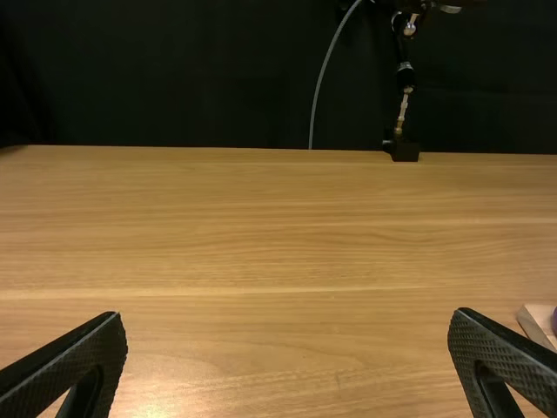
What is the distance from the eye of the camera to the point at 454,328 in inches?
3.08

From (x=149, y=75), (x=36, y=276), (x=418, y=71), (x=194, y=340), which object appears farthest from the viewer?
(x=418, y=71)

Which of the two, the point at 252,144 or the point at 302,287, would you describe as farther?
the point at 252,144

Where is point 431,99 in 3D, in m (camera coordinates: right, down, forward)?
(0.306, -0.220, 0.692)

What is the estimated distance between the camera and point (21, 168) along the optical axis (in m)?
0.49

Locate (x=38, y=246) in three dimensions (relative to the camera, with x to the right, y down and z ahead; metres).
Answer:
(-0.250, 0.040, 0.346)

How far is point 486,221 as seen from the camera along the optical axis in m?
0.43

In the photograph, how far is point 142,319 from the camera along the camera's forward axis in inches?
10.81

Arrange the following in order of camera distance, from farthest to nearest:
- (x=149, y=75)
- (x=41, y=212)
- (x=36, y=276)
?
1. (x=149, y=75)
2. (x=41, y=212)
3. (x=36, y=276)

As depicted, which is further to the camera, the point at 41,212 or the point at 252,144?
the point at 252,144

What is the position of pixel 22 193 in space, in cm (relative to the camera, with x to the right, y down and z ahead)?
(-33.4, -1.7, 43.3)

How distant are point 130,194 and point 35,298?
185 millimetres

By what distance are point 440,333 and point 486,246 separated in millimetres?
160

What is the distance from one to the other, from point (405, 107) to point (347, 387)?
0.50 m

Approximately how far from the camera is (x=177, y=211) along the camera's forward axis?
1.370 ft

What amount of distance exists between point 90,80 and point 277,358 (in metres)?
0.60

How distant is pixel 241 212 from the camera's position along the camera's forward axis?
1.381 feet

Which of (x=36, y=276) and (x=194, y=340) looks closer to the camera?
(x=194, y=340)

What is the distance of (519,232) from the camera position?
41.5cm

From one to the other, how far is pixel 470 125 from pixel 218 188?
0.57m

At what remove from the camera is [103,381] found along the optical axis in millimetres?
71

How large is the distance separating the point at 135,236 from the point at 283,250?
16.2cm

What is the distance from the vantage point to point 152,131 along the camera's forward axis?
67.1 cm
